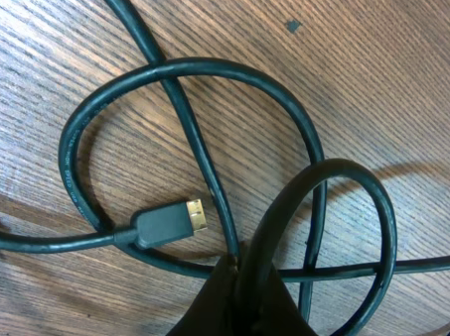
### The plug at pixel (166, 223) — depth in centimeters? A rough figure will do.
It's about 12 centimetres away.

